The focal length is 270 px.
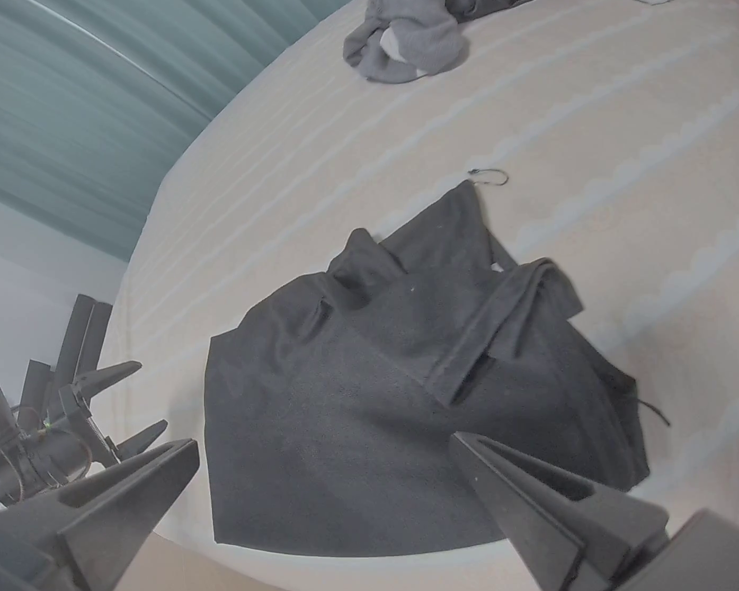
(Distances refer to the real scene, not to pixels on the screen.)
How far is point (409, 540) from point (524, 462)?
103 mm

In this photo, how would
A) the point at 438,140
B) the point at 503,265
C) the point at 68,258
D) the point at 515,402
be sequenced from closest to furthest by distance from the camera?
1. the point at 515,402
2. the point at 503,265
3. the point at 438,140
4. the point at 68,258

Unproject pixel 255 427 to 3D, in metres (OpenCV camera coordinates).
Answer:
(-0.090, 0.109, 0.198)

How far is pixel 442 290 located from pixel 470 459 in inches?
3.97

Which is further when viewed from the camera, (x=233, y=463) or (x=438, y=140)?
(x=438, y=140)

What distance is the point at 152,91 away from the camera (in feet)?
3.148

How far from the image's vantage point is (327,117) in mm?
358

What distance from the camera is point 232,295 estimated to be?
30.9 cm

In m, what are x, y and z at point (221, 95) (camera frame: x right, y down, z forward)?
(-0.739, -1.086, 1.136)

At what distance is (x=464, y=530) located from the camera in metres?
0.112

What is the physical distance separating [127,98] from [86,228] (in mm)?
1209

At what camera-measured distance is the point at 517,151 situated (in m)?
0.190

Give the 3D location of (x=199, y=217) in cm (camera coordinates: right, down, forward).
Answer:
(-34.2, -16.5, 48.7)

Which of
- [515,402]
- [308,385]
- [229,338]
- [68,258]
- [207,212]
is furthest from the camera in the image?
[68,258]

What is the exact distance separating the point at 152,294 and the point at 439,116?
63.0cm

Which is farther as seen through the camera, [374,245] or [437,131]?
[437,131]

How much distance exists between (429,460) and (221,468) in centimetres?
19.2

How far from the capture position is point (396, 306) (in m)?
0.173

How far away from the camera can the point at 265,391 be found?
206 mm

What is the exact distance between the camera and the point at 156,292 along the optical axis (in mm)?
482

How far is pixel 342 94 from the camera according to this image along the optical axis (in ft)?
1.206

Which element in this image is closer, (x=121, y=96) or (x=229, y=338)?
(x=229, y=338)

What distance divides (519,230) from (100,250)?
2848 mm
